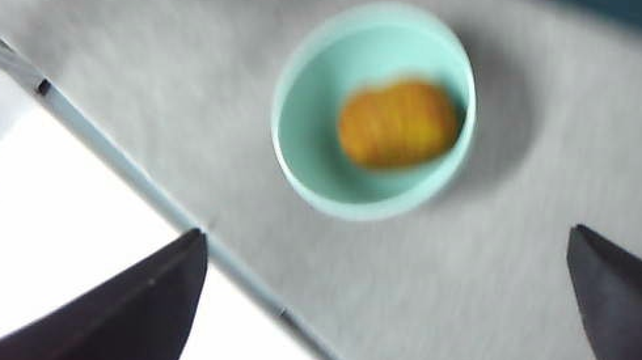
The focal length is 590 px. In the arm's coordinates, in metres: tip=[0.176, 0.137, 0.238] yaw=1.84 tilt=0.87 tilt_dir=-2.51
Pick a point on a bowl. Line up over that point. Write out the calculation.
Bowl: pixel (300, 147)
Where the gripper would land: (548, 321)
Gap right in the picture ≈ -0.126 m
Gap up in the picture ≈ 0.096 m
Picture right, in the arm's axes = (cos(yaw), sin(yaw)) = (cos(1.84), sin(1.84)) = (-0.266, 0.964)
Picture up, in the arm's axes = (-sin(yaw), cos(yaw)) = (-0.964, -0.266)
Move = gap right × picture right + gap up × picture up = -0.126 × (-0.266, 0.964) + 0.096 × (-0.964, -0.266) = (-0.059, -0.147) m
Goal = tip + move = (0.176, 0.137) + (-0.059, -0.147) = (0.117, -0.010) m
Distance to move = √((-0.059)² + (-0.147)²) = 0.158 m
Lined up before the move (within 0.02 m)? 0.158 ≥ 0.02, so no
